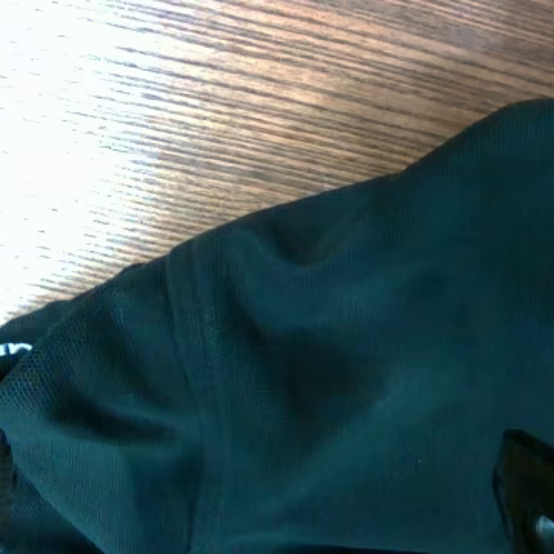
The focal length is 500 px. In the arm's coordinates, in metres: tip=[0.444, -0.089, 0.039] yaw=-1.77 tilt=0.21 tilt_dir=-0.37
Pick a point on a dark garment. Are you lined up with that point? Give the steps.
Dark garment: pixel (262, 400)
Going straight down, the gripper lands at: (249, 379)
Gap right in the picture ≈ 0.003 m
Gap up in the picture ≈ -0.006 m
Picture right, in the arm's axes = (cos(yaw), sin(yaw)) = (cos(-1.77), sin(-1.77)) = (-0.198, -0.980)
Picture up, in the arm's axes = (-sin(yaw), cos(yaw)) = (0.980, -0.198)
Move = gap right · picture right + gap up · picture up = 0.003 · (-0.198, -0.980) + (-0.006) · (0.980, -0.198) = (-0.006, -0.002) m
Target = tip + move = (0.444, -0.089) + (-0.006, -0.002) = (0.438, -0.091) m
Length of the move = √((-0.006)² + (-0.002)²) = 0.006 m
Lined up (within 0.02 m)? 0.006 < 0.02, so yes
